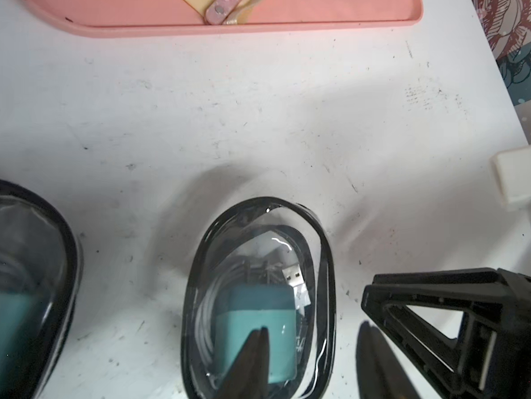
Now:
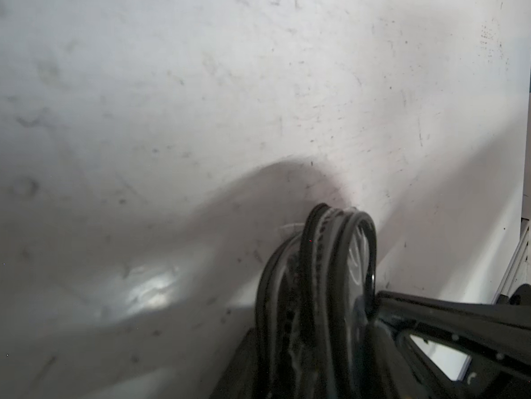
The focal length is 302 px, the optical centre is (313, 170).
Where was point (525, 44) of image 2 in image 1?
[485, 72]
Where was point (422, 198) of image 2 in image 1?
[369, 227]
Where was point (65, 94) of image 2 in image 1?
[136, 224]
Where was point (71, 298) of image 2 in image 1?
[145, 299]
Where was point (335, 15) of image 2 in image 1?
[254, 147]
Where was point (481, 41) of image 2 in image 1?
[409, 99]
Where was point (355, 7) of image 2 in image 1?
[267, 137]
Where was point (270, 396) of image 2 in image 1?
moved
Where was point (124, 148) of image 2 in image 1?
[158, 238]
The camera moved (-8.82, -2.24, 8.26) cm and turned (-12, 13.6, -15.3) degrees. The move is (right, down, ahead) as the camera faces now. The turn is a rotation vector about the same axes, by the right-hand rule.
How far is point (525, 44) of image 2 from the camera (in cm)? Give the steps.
Same point in image 1: (485, 72)
Lens distortion: small, but non-square pixels can throw off triangulation
Depth by eye ≈ 39.3 cm
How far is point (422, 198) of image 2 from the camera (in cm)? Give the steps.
Same point in image 1: (369, 227)
Lens distortion: small
With the camera's turn undone = (369, 227) rotated by (12, -13.6, 15.3) degrees = (289, 166)
Parallax in x = 289 - 422 = -133 px
Pixels from centre = 289 - 313 = -24 px
Depth = (focal length * move right - pixels from centre * move ahead) / parallax = (302 * (-8.82) - (-24) * 8.26) / (-133) = (-2663.64 - (-198.24)) / (-133) = -2465.4 / (-133) = 18.5 cm
